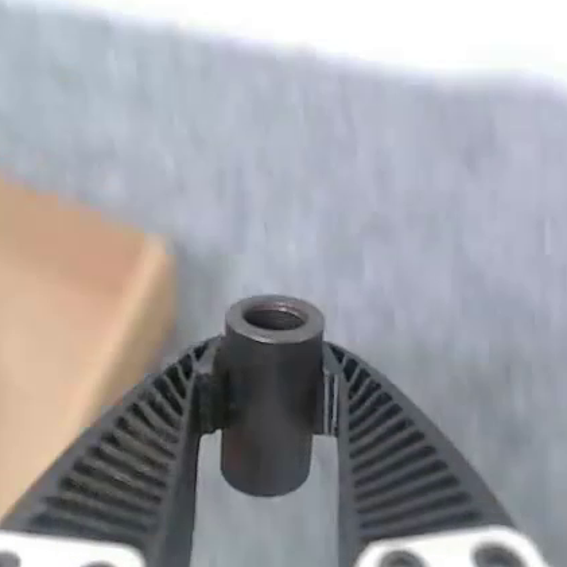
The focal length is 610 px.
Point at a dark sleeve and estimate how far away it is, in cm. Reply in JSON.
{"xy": [272, 395], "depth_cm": 10.8}
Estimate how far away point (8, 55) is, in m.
0.284
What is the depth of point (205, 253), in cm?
23.5
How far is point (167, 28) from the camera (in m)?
0.304
